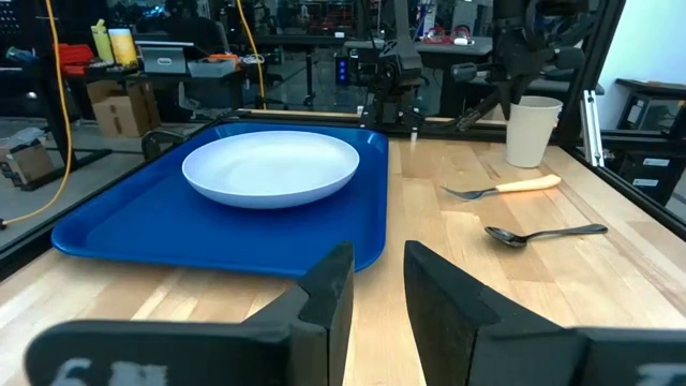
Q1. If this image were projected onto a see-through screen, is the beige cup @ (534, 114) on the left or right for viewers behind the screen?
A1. Left

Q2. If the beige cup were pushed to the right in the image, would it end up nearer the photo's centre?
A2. No

